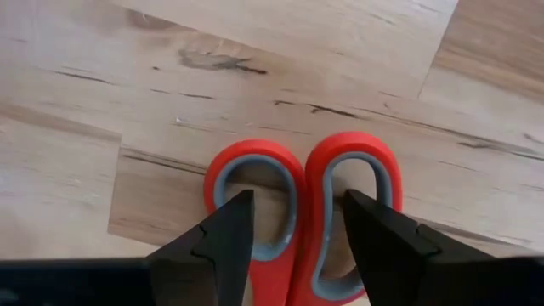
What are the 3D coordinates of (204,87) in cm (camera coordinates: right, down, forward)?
(-2.5, -2.3, 9.6)

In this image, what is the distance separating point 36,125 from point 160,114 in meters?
0.047

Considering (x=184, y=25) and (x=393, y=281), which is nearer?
(x=393, y=281)

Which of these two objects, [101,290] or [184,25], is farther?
[184,25]

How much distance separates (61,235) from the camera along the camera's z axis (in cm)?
11.3

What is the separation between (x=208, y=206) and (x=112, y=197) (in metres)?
0.041

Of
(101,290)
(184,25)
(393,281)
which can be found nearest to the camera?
(101,290)

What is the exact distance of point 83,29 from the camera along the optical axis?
3.59 inches

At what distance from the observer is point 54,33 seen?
3.61 inches

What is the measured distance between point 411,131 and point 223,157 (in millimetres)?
68

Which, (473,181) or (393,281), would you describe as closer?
(393,281)

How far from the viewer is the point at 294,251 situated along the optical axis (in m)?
0.100

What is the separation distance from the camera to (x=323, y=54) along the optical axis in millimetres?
93

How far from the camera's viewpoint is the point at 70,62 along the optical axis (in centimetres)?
9.4

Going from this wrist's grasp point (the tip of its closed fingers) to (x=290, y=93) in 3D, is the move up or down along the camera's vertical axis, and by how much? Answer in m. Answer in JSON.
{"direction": "up", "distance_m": 0.039}

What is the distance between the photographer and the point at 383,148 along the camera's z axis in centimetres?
8.8

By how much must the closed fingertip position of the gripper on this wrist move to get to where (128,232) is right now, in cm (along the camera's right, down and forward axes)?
(-7.1, 1.4, 0.3)

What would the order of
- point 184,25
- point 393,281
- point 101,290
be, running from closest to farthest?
point 101,290
point 393,281
point 184,25

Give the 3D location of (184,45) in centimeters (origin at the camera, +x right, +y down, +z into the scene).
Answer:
(-3.1, -3.6, 9.2)

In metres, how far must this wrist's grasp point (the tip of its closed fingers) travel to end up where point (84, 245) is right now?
0.093

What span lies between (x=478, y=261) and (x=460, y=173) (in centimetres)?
7.0

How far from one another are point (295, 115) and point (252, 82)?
0.019m

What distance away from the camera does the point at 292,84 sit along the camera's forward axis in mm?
95

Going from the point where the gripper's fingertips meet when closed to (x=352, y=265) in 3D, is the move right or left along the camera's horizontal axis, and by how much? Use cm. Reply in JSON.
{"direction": "right", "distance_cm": 2.0}

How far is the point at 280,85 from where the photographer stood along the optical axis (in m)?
0.095

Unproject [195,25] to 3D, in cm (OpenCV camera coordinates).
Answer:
(-2.7, -4.2, 9.1)

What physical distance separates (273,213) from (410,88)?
2.64 inches
